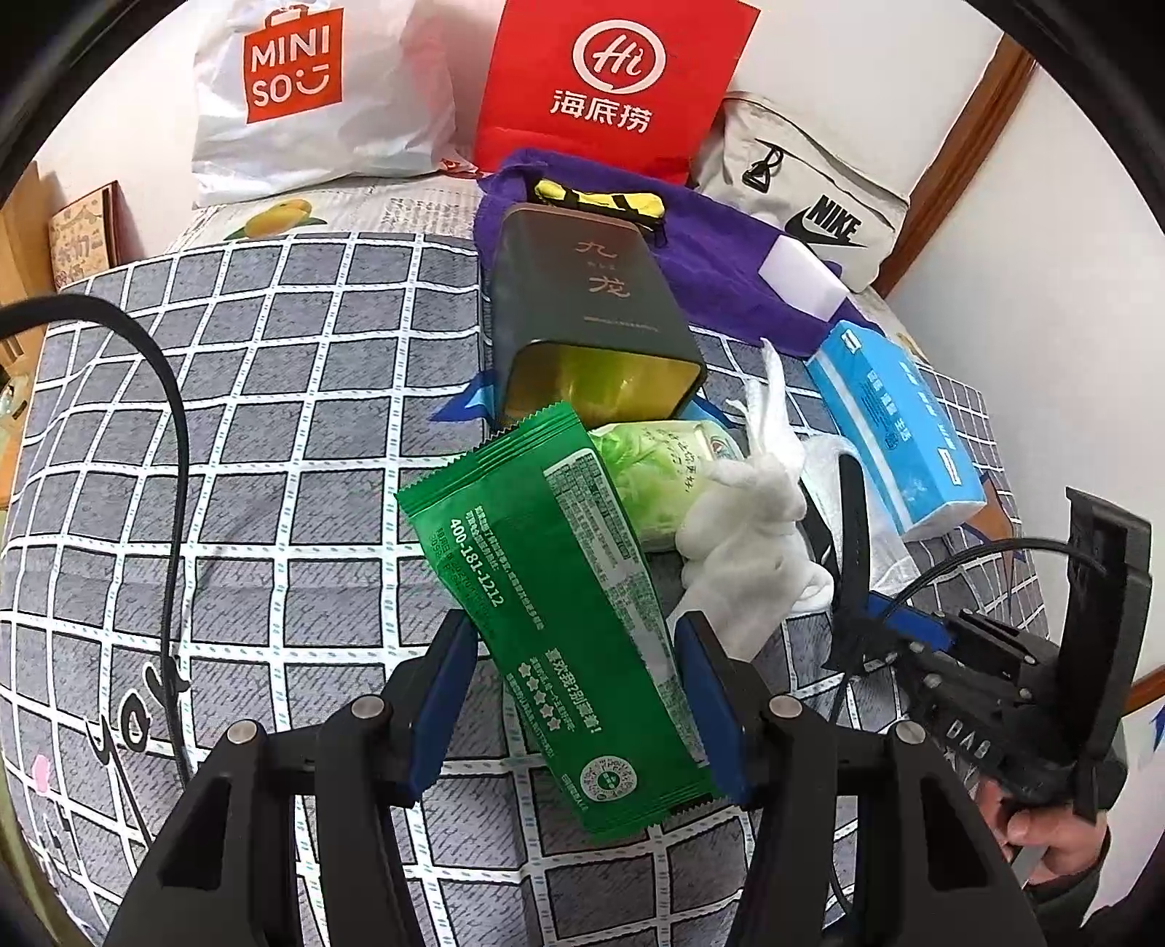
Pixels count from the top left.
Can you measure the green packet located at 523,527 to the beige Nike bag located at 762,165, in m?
Roughly 0.505m.
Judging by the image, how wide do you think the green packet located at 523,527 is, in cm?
Roughly 4.5cm.
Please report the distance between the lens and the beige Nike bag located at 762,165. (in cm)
Roughly 35.4cm.
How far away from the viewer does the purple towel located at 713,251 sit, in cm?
Roughly 36.0cm.
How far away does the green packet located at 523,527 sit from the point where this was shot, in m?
Roughly 0.106m.
